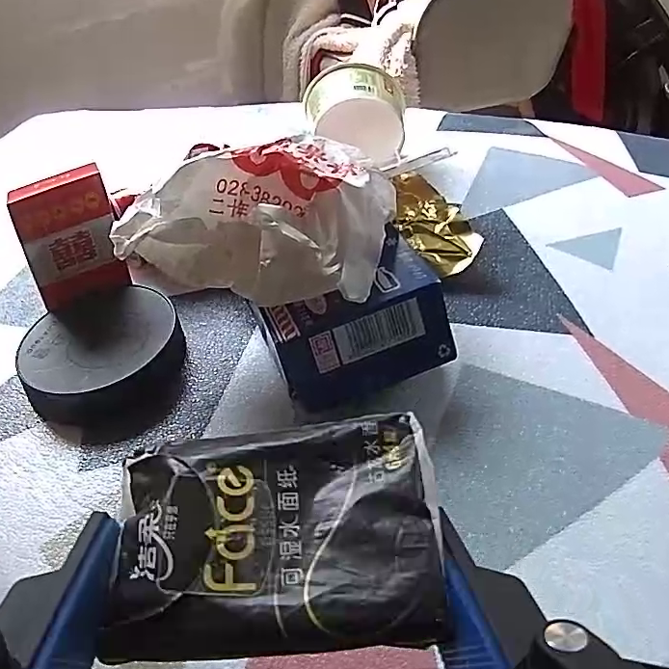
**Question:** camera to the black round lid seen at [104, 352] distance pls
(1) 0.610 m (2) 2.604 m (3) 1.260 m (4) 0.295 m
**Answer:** 4

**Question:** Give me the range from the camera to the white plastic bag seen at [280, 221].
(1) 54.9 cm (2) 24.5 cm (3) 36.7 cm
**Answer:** 2

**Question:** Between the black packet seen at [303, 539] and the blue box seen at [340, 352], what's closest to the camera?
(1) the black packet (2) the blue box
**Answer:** 1

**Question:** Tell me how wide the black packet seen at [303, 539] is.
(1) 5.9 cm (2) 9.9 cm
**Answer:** 1

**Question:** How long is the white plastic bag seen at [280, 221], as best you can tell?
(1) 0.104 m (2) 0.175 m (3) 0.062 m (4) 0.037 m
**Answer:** 1

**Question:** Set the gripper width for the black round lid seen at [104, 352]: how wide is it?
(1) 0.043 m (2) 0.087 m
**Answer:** 2

